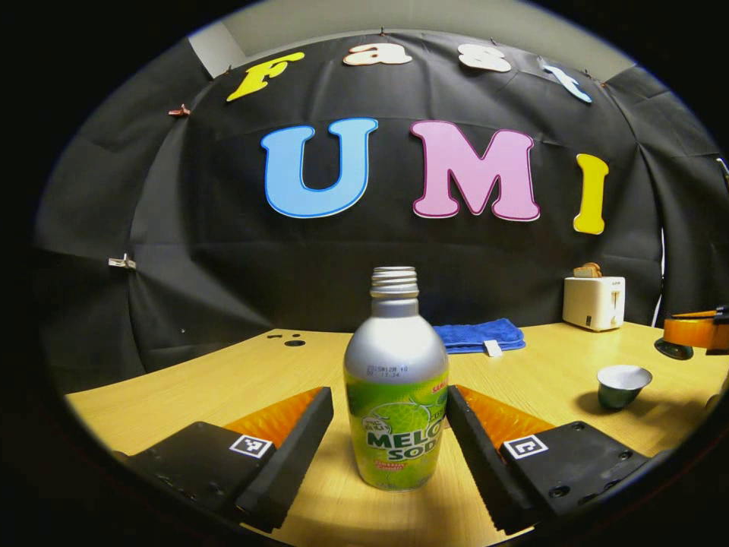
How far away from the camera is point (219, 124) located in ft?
1.875

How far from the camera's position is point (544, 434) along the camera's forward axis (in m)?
0.054

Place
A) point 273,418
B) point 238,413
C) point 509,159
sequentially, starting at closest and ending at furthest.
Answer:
1. point 273,418
2. point 238,413
3. point 509,159

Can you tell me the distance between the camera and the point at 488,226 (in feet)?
1.835

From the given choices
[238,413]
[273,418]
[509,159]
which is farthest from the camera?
[509,159]

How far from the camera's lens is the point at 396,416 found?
10.9cm

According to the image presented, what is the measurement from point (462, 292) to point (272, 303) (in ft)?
1.761

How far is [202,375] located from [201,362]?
8.5cm

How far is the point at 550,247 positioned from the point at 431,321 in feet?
1.429

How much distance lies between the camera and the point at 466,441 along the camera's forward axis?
0.083 meters

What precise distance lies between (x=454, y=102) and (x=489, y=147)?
19.2 cm

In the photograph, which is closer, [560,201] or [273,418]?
[273,418]

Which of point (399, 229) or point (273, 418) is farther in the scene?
point (399, 229)

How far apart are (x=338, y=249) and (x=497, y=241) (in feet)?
1.372

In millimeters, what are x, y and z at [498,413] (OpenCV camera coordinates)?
(66, 82, 90)

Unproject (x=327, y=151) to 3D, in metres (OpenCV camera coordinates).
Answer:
(-0.104, -0.358, 0.554)

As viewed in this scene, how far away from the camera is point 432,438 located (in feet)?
0.371

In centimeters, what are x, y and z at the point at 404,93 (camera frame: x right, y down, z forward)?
(9.3, -58.3, 50.3)

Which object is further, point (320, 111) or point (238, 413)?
point (320, 111)

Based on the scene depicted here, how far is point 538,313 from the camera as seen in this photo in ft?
1.956

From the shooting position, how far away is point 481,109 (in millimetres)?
479

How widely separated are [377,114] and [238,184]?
0.444 metres

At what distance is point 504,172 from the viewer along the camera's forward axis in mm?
508
